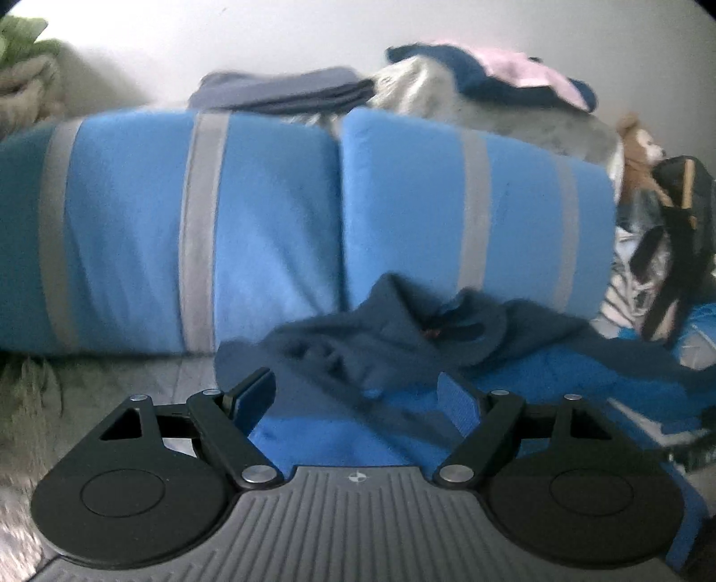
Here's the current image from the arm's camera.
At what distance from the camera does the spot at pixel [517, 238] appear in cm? 46.7 cm
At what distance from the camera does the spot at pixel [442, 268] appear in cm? 45.2 cm
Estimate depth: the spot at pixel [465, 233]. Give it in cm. 44.5 cm
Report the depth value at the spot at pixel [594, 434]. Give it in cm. 7.0 cm
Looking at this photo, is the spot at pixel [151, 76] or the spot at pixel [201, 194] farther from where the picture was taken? The spot at pixel [151, 76]
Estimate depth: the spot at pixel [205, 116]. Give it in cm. 32.3 cm
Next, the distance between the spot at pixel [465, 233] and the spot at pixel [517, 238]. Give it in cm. 9.9 cm
